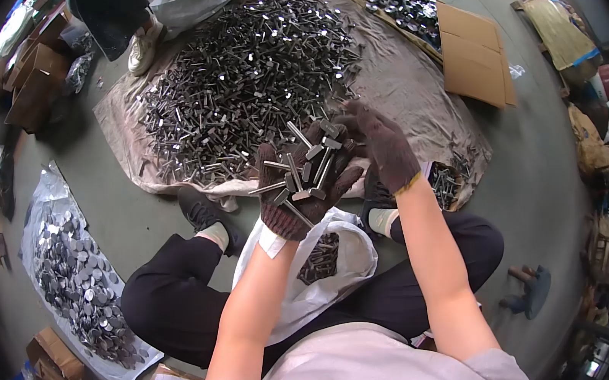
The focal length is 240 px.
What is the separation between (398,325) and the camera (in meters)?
0.414

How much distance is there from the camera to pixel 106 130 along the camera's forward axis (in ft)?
1.983

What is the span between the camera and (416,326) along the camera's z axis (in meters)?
0.422

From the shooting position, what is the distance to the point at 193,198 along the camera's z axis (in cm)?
59.4

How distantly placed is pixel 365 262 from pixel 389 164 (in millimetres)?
217

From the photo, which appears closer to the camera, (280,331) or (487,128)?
(280,331)

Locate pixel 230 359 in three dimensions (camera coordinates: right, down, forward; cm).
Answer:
(-9.6, 21.3, 22.9)

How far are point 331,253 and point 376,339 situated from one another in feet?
0.972

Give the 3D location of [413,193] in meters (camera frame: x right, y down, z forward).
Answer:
(0.144, 0.003, 0.286)

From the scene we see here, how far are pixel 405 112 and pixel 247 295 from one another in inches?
29.35

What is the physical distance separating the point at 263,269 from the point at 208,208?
1.148 feet

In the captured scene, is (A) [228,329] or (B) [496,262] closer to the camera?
(A) [228,329]

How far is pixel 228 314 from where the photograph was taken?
0.284m

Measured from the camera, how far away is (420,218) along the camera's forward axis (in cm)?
28.7

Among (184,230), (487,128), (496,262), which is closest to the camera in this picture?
(496,262)

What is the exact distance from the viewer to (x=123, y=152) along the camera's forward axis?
2.007ft

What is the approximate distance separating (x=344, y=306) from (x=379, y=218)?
10.25 inches

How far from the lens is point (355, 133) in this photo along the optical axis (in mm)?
358

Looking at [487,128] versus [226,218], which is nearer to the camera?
[226,218]

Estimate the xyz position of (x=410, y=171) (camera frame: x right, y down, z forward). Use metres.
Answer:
(0.136, -0.025, 0.280)

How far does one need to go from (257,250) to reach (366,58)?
2.400 feet

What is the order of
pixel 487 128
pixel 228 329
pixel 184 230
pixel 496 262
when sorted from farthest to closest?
pixel 487 128 > pixel 184 230 > pixel 496 262 > pixel 228 329

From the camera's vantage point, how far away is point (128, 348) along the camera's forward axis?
594 mm
